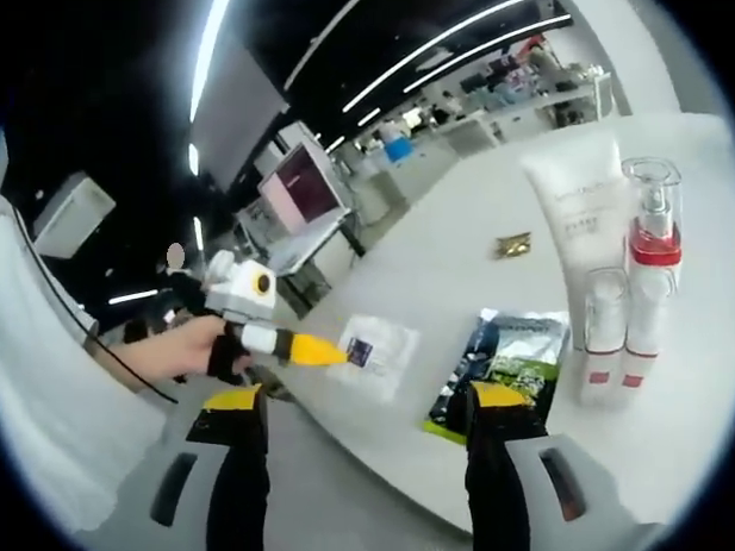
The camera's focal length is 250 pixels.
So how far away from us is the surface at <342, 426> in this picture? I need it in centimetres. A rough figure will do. approximately 27 centimetres
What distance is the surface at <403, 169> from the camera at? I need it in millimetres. approximately 2808 millimetres
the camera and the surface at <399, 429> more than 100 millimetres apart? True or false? true
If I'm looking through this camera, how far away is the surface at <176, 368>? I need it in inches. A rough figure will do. approximately 9 inches
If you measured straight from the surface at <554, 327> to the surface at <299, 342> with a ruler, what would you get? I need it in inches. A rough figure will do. approximately 10 inches
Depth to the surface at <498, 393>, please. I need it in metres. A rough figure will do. approximately 0.09 metres
